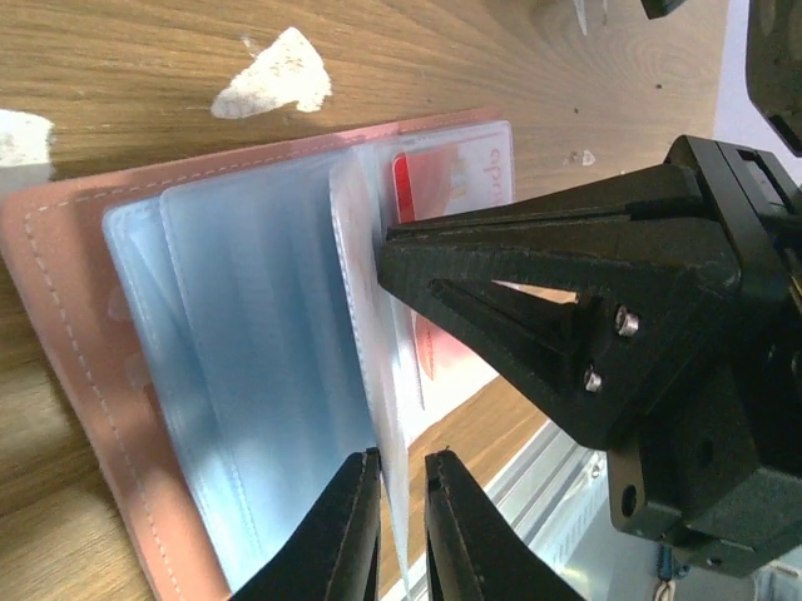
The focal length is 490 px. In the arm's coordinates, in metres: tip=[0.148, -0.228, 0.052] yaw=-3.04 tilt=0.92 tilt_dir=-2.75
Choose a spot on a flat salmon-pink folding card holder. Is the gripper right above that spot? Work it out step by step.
Flat salmon-pink folding card holder: pixel (63, 326)
Going straight down, the gripper lands at: (281, 428)
Gap right in the picture ≈ -0.039 m
Gap up in the picture ≈ 0.033 m
Picture right, in the arm's axes = (cos(yaw), sin(yaw)) = (cos(-3.04), sin(-3.04)) = (-0.995, -0.101)
Picture up, in the arm's axes = (-sin(yaw), cos(yaw)) = (0.101, -0.995)
Move = gap right · picture right + gap up · picture up = -0.039 · (-0.995, -0.101) + 0.033 · (0.101, -0.995) = (0.042, -0.029) m
Target = tip + move = (0.148, -0.228) + (0.042, -0.029) = (0.190, -0.257) m
Length of the move = √(0.042² + (-0.029)²) = 0.051 m
Lined up (within 0.02 m)? 0.051 ≥ 0.02, so no
